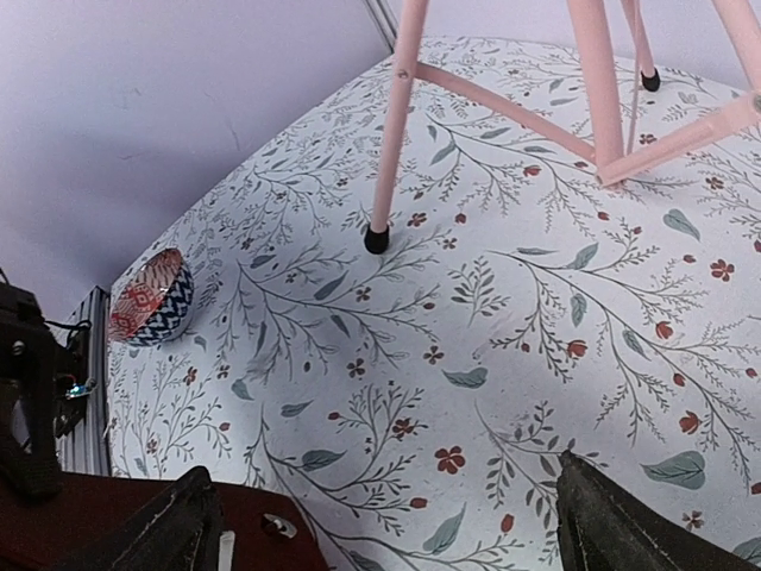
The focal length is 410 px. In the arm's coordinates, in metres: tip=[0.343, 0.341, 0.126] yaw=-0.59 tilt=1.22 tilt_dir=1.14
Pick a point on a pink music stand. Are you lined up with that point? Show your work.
Pink music stand: pixel (603, 77)
Where the gripper would land if lowered straight down: (482, 531)
Offset right in the image ≈ 0.127 m
Offset up in the image ≈ 0.169 m
Image right, in the arm's axes = (cos(yaw), sin(yaw)) = (cos(-0.59), sin(-0.59)) = (0.831, -0.556)
Image up, in the arm's axes = (-sin(yaw), cos(yaw)) = (0.556, 0.831)
Move = offset right * image right + offset up * image up = 0.127 * (0.831, -0.556) + 0.169 * (0.556, 0.831) = (0.200, 0.070) m
Target = tip + move = (0.343, 0.341) + (0.200, 0.070) = (0.543, 0.411) m
Length of the move = sqrt(0.200^2 + 0.070^2) = 0.212 m
Lined up (within 0.02 m)? 0.212 >= 0.02, so no
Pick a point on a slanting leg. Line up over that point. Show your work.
Slanting leg: pixel (603, 131)
Where the gripper would land if lowered straight down: (482, 531)
Offset right in the image ≈ 0.124 m
Offset up in the image ≈ 0.173 m
Image right, in the arm's axes = (cos(yaw), sin(yaw)) = (cos(-0.59), sin(-0.59)) = (0.831, -0.556)
Image up, in the arm's axes = (-sin(yaw), cos(yaw)) = (0.556, 0.831)
Move = offset right * image right + offset up * image up = 0.124 * (0.831, -0.556) + 0.173 * (0.556, 0.831) = (0.199, 0.075) m
Target = tip + move = (0.343, 0.341) + (0.199, 0.075) = (0.542, 0.416) m
Length of the move = sqrt(0.199^2 + 0.075^2) = 0.213 m
Lined up to begin with (within 0.02 m)? 0.213 >= 0.02, so no
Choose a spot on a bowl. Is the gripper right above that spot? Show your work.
Bowl: pixel (159, 308)
Where the gripper would land if lowered straight down: (482, 531)
Offset right in the image ≈ -0.249 m
Offset up in the image ≈ 0.186 m
Image right, in the arm's axes = (cos(yaw), sin(yaw)) = (cos(-0.59), sin(-0.59)) = (0.831, -0.556)
Image up, in the arm's axes = (-sin(yaw), cos(yaw)) = (0.556, 0.831)
Move = offset right * image right + offset up * image up = -0.249 * (0.831, -0.556) + 0.186 * (0.556, 0.831) = (-0.104, 0.293) m
Target = tip + move = (0.343, 0.341) + (-0.104, 0.293) = (0.239, 0.634) m
Length of the move = sqrt((-0.104)^2 + 0.293^2) = 0.311 m
Lined up (within 0.02 m)? 0.311 >= 0.02, so no
